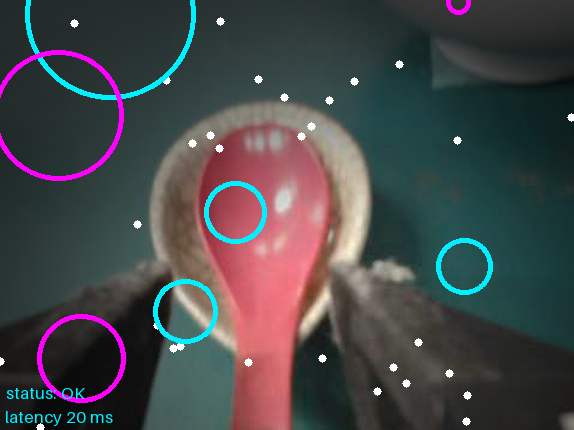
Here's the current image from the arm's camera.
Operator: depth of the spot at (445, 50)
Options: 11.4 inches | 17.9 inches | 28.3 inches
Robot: 11.4 inches
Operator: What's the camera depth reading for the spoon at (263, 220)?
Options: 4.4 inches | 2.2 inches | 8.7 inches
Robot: 8.7 inches
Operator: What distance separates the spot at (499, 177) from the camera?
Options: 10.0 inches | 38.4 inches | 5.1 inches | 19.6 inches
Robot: 10.0 inches
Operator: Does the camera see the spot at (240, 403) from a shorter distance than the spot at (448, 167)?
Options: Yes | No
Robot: Yes
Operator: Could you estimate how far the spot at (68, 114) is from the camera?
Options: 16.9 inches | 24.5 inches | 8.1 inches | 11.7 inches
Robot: 11.7 inches
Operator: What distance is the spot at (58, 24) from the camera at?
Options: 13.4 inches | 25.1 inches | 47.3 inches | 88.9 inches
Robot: 13.4 inches
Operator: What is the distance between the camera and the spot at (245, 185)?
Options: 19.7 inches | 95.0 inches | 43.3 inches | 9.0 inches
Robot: 9.0 inches
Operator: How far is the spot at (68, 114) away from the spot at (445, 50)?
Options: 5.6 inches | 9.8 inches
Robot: 5.6 inches
